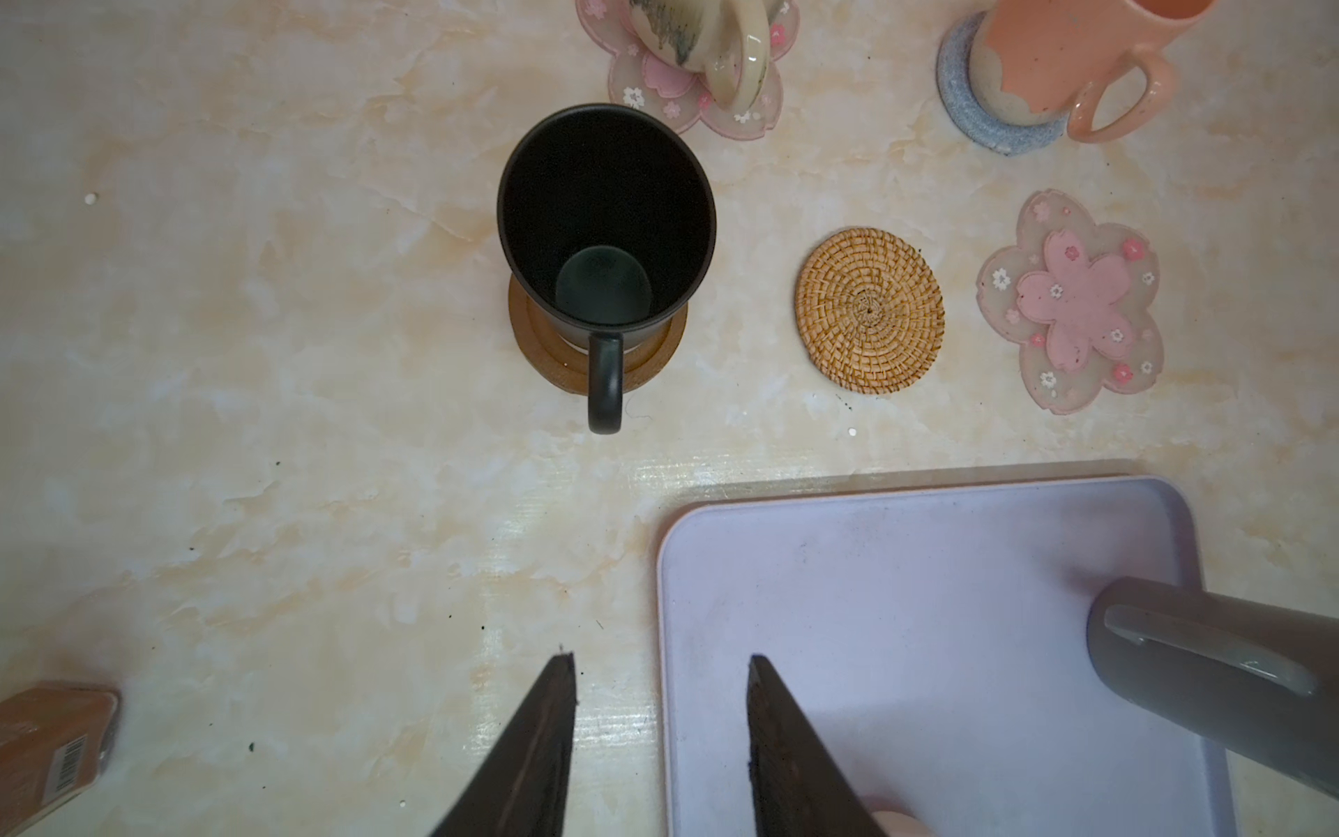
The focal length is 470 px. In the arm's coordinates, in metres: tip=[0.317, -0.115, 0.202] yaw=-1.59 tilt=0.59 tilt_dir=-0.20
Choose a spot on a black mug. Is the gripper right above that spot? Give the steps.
Black mug: at (607, 207)
Spot straight below the gripper: (614, 539)
Error right in the image ≈ -0.008 m
Error up in the image ≈ 0.169 m
Image right, in the arm's axes = (cos(yaw), sin(yaw)) = (cos(-1.59), sin(-1.59)) = (-0.019, -1.000)
Image up, in the arm's axes = (-sin(yaw), cos(yaw)) = (1.000, -0.019)
Move = error right × image right + error up × image up = -0.008 × (-0.019, -1.000) + 0.169 × (1.000, -0.019) = (0.169, 0.005) m
New position = tip + move = (0.317, -0.115) + (0.169, 0.005) = (0.486, -0.110) m
Distance to move = √(0.169² + 0.005²) = 0.169 m
Lined up (within 0.02 m)? 0.169 ≥ 0.02, so no
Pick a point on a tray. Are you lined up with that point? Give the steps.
Tray: at (913, 602)
Spot straight below the gripper: (614, 539)
Error right in the image ≈ 0.194 m
Error up in the image ≈ -0.041 m
Image right, in the arm's axes = (cos(yaw), sin(yaw)) = (cos(-1.59), sin(-1.59)) = (-0.019, -1.000)
Image up, in the arm's axes = (-sin(yaw), cos(yaw)) = (1.000, -0.019)
Move = error right × image right + error up × image up = 0.194 × (-0.019, -1.000) + (-0.041) × (1.000, -0.019) = (-0.045, -0.193) m
New position = tip + move = (0.317, -0.115) + (-0.045, -0.193) = (0.272, -0.308) m
Distance to move = √((-0.045)² + (-0.193)²) = 0.198 m
Lined up (within 0.02 m)? 0.198 ≥ 0.02, so no
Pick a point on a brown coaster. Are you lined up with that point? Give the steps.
Brown coaster: at (867, 291)
Spot straight below the gripper: (614, 539)
Error right in the image ≈ 0.169 m
Error up in the image ≈ 0.151 m
Image right, in the arm's axes = (cos(yaw), sin(yaw)) = (cos(-1.59), sin(-1.59)) = (-0.019, -1.000)
Image up, in the arm's axes = (-sin(yaw), cos(yaw)) = (1.000, -0.019)
Move = error right × image right + error up × image up = 0.169 × (-0.019, -1.000) + 0.151 × (1.000, -0.019) = (0.148, -0.172) m
New position = tip + move = (0.317, -0.115) + (0.148, -0.172) = (0.465, -0.287) m
Distance to move = √(0.148² + (-0.172)²) = 0.227 m
Lined up (within 0.02 m)? 0.227 ≥ 0.02, so no
